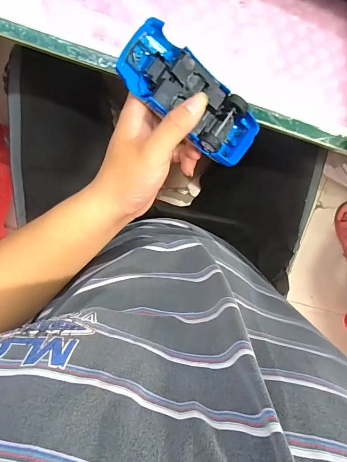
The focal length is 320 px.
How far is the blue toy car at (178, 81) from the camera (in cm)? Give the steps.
Opposite edges: (129, 41), (245, 153)
Physical span: about 14.0 cm
Span in pixels = sqrt((245 - 129)^2 + (153 - 41)^2) = 161 px
Depth = focal length * physical span / span in pixels = 320 * 14.0 / 161 = 27.8 cm
